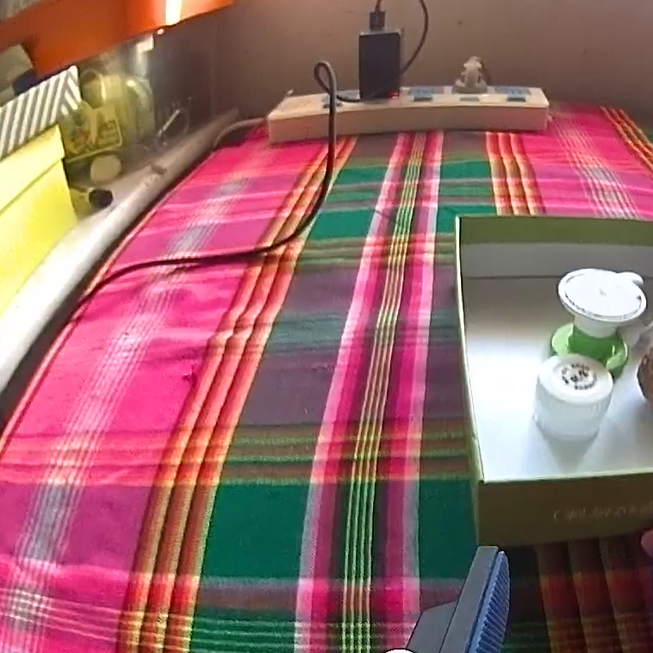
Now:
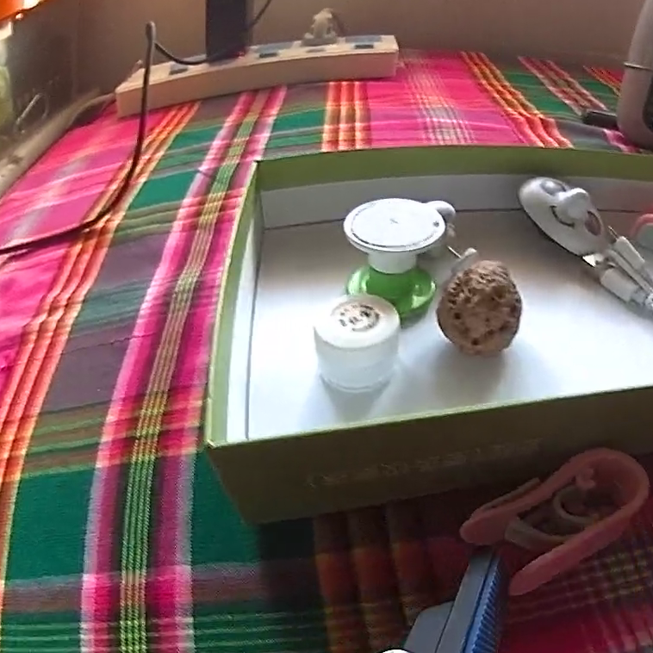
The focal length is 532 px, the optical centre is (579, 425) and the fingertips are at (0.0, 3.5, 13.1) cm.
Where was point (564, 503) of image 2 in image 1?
out of view
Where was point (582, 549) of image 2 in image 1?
out of view
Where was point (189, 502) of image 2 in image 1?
[415, 523]
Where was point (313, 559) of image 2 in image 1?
[537, 579]
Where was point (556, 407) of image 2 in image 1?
out of view
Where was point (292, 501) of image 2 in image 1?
[531, 530]
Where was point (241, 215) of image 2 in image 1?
[436, 263]
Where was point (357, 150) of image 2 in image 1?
[535, 209]
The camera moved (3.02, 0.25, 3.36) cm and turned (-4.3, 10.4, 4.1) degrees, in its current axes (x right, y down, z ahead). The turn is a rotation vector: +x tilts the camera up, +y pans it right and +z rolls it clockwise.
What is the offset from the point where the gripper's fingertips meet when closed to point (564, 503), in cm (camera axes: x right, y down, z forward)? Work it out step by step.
Same point in image 1: out of view, so can't triangulate
Estimated depth ≈ 13.7 cm
Right of the camera = (x − centre x) × depth ÷ focal length = (564 − 579) × 13.7 ÷ 532 = -0.4 cm
Down from the camera = (y − centre y) × depth ÷ focal length = (503 − 425) × 13.7 ÷ 532 = 2.0 cm
Offset = (right, down, depth) − fingertips = (-0.4, 2.0, 13.7) − (0.0, 3.5, 13.1) = (-0.4, -1.5, 0.6) cm
Between the fingers? maybe
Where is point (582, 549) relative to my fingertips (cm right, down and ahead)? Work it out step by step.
Same point in image 1: out of view, so can't triangulate
Estimated depth ≈ 12.7 cm
Right of the camera = (x − centre x) × depth ÷ focal length = (582 − 579) × 12.7 ÷ 532 = 0.1 cm
Down from the camera = (y − centre y) × depth ÷ focal length = (549 − 425) × 12.7 ÷ 532 = 3.0 cm
Offset = (right, down, depth) − fingertips = (0.1, 3.0, 12.7) − (0.0, 3.5, 13.1) = (0.1, -0.5, -0.4) cm
Between the fingers? yes
